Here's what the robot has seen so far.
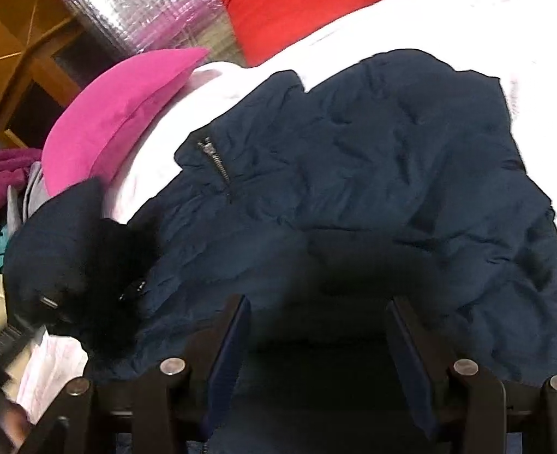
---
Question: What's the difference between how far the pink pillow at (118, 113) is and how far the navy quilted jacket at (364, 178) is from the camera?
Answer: 26.9 cm

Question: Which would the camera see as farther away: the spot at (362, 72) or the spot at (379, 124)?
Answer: the spot at (362, 72)

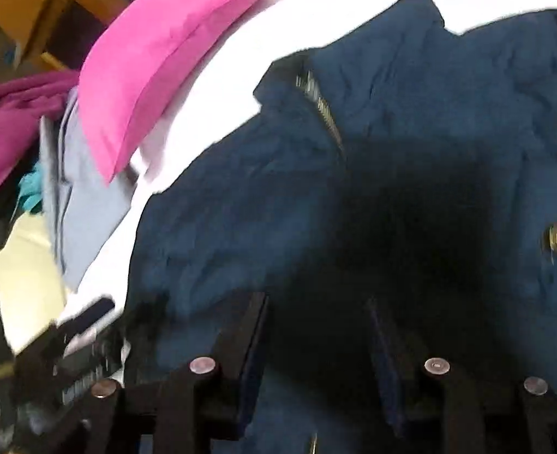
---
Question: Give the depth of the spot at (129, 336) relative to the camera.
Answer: 27.9 cm

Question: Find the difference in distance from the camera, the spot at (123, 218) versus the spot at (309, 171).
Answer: 31.4 cm

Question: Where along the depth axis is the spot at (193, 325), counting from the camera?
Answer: 26.2 cm

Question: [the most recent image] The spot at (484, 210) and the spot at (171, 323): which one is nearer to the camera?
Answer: the spot at (484, 210)

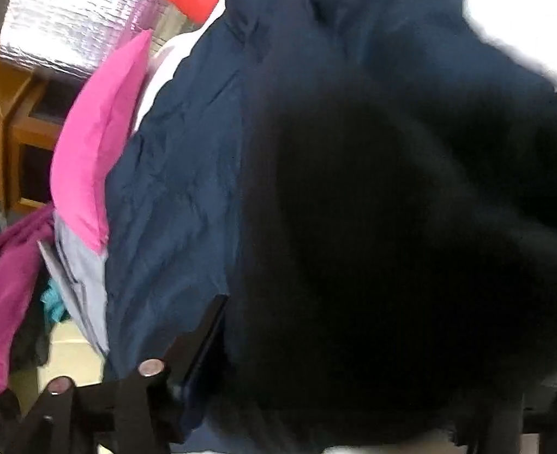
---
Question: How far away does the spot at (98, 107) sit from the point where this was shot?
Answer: 52.3 cm

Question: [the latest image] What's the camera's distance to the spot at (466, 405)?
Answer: 6.1 cm

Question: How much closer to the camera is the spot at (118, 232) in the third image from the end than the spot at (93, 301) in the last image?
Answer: 37.7 cm

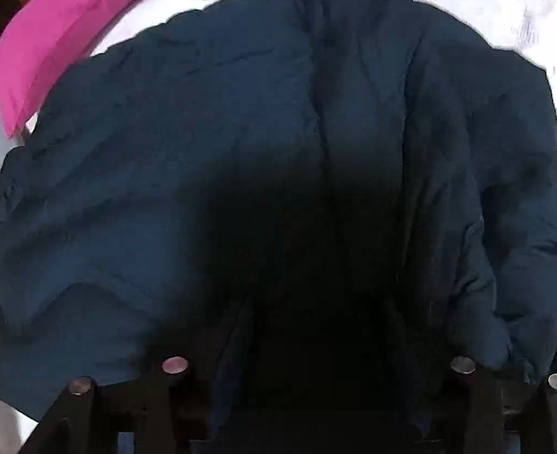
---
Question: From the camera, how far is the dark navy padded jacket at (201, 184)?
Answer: 15.5 cm

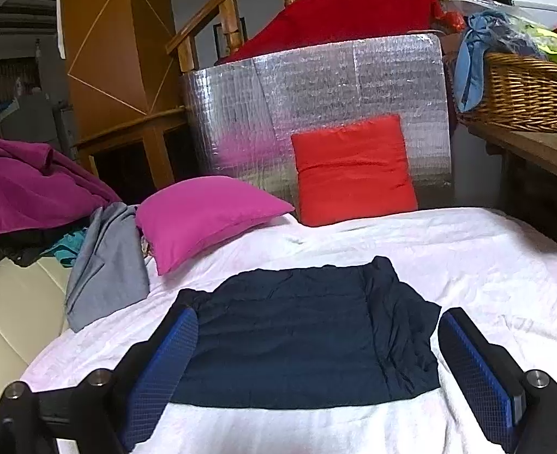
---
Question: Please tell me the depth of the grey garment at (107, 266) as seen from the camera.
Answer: 89.2 cm

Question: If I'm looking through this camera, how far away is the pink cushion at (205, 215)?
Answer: 88.9 cm

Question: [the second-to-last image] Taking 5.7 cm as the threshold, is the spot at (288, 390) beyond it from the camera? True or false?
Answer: true

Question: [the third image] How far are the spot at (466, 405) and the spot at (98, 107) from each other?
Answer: 64.8 cm

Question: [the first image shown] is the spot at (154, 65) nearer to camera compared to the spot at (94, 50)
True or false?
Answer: true

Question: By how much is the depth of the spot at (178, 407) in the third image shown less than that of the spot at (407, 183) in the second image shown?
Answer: 11.1 cm

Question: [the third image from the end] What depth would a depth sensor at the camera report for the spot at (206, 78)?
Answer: 28.7 cm

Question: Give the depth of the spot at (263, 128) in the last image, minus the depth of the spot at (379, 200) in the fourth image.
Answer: 114.9 cm

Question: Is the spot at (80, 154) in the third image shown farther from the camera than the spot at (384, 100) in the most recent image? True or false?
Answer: false

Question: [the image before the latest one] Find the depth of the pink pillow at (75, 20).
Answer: 39.0 cm

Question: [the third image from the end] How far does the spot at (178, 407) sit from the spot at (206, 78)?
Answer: 28.5 cm

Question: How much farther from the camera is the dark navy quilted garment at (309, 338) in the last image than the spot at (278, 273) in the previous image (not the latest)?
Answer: 42.8 cm

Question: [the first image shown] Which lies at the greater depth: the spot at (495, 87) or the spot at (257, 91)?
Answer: the spot at (257, 91)

